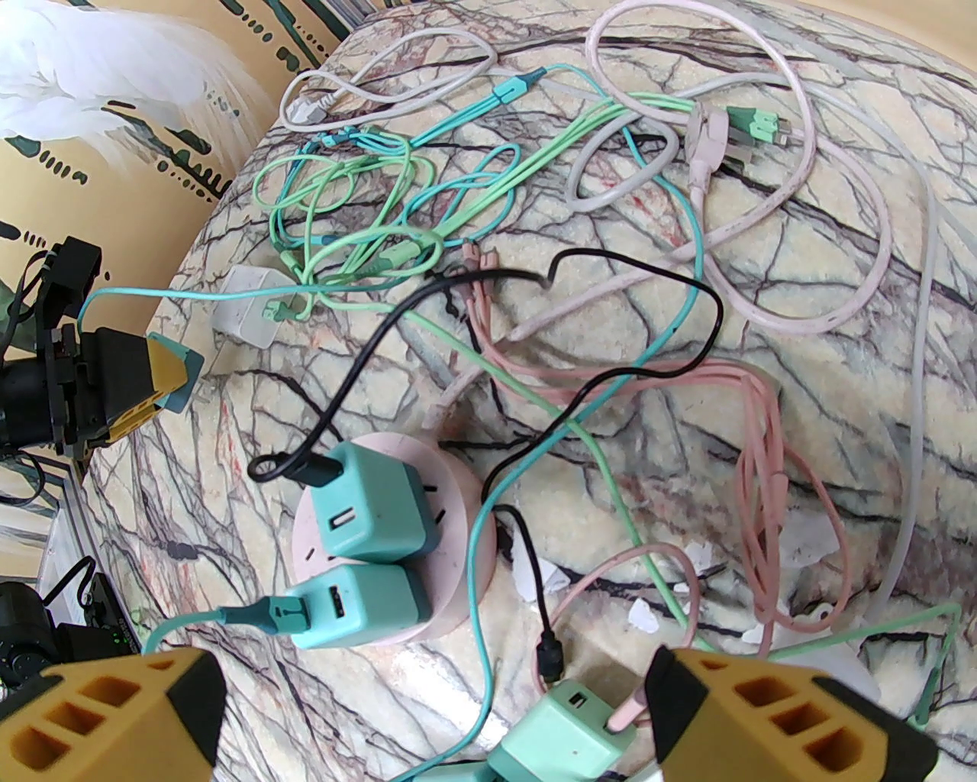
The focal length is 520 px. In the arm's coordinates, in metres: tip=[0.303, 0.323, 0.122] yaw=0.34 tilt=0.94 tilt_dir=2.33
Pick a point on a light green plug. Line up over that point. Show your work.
Light green plug: pixel (565, 734)
Where the gripper would land: (595, 605)
Error right in the picture ≈ -0.003 m
Error up in the picture ≈ -0.049 m
Picture right, in the arm's axes = (cos(yaw), sin(yaw)) = (cos(0.34), sin(0.34)) = (0.943, 0.333)
Picture up, in the arm's axes = (-sin(yaw), cos(yaw)) = (-0.333, 0.943)
Move = error right · picture right + error up · picture up = -0.003 · (0.943, 0.333) + (-0.049) · (-0.333, 0.943) = (0.013, -0.047) m
Target = tip + move = (0.303, 0.323) + (0.013, -0.047) = (0.316, 0.276) m
Distance to move = √(0.013² + (-0.047)²) = 0.049 m
Lined up before moving (within 0.02 m)? 0.049 ≥ 0.02, so no
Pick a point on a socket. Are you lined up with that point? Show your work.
Socket: pixel (462, 550)
Where the gripper would land: (595, 605)
Error right in the picture ≈ -0.050 m
Error up in the picture ≈ 0.026 m
Picture right, in the arm's axes = (cos(yaw), sin(yaw)) = (cos(0.34), sin(0.34)) = (0.943, 0.333)
Picture up, in the arm's axes = (-sin(yaw), cos(yaw)) = (-0.333, 0.943)
Move = error right · picture right + error up · picture up = -0.050 · (0.943, 0.333) + 0.026 · (-0.333, 0.943) = (-0.056, 0.008) m
Target = tip + move = (0.303, 0.323) + (-0.056, 0.008) = (0.247, 0.331) m
Distance to move = √((-0.056)² + 0.008²) = 0.057 m
Lined up (within 0.02 m)? 0.057 ≥ 0.02, so no
